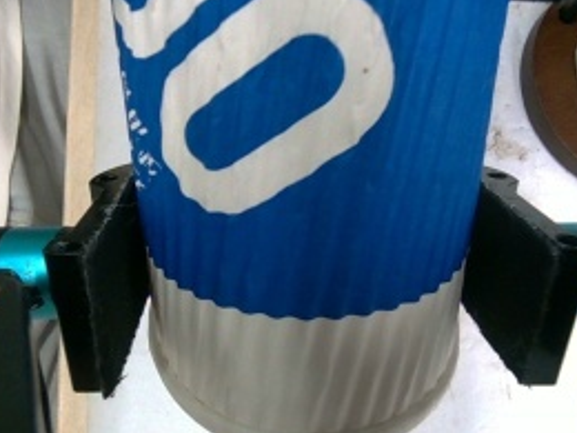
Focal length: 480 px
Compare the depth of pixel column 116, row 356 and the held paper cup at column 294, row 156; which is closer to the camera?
the held paper cup at column 294, row 156
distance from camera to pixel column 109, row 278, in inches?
3.0 in
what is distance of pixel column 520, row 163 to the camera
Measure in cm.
21.4 cm
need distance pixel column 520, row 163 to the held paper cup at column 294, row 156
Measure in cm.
18.6 cm
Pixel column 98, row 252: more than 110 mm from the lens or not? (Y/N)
N
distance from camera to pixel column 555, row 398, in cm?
19.6 cm
